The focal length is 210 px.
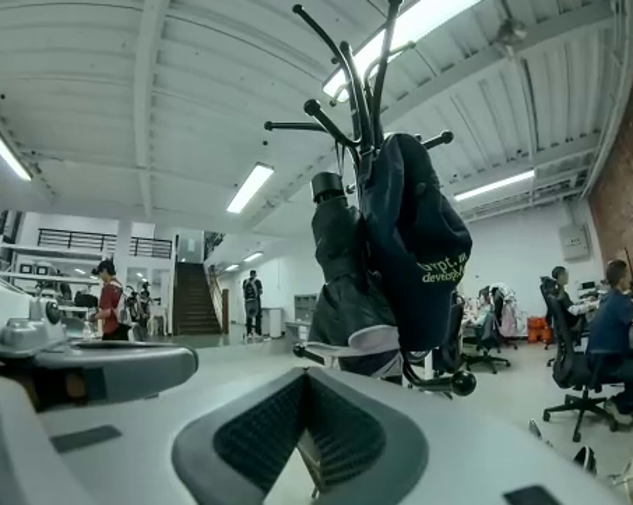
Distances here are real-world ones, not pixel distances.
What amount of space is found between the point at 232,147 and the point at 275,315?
3380 mm

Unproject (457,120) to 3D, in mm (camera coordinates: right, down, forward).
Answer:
(1518, -1448, 1859)

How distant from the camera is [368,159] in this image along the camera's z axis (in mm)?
293

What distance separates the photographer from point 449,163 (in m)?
2.618

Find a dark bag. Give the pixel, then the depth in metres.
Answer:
[422,244], 0.214 metres

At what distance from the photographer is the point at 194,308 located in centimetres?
471.3

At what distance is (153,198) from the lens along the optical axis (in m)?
2.853

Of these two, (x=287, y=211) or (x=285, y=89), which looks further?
(x=287, y=211)

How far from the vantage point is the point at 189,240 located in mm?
4752

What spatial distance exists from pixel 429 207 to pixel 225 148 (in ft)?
8.536

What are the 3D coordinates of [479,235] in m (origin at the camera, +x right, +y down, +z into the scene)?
(3.352, -0.405, 3.731)

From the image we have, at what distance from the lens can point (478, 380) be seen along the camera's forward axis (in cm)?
193.2

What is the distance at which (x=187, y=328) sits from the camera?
453.4cm

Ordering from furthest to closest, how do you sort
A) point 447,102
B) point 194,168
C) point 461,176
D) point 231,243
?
point 231,243
point 461,176
point 194,168
point 447,102

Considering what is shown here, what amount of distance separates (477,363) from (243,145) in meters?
4.206

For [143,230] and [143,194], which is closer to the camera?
[143,194]

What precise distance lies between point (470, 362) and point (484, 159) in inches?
113.41

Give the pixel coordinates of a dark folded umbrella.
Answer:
[340, 271]

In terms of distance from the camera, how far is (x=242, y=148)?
2.263 meters
